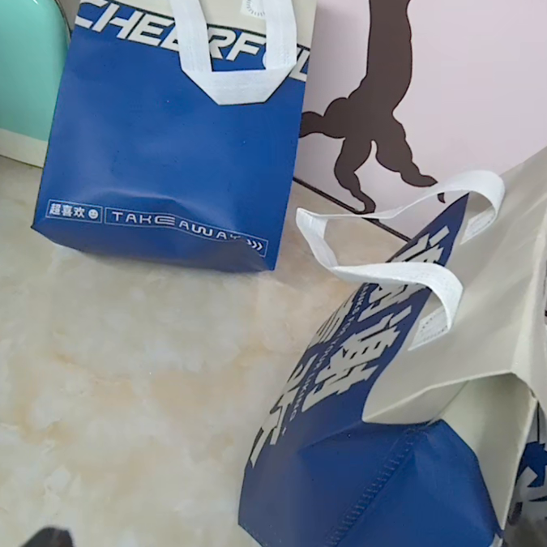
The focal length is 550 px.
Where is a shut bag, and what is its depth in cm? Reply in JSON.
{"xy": [174, 138], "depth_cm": 43.5}
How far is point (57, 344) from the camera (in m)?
0.448
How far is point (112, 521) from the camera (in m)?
0.369
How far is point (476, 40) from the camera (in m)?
0.550
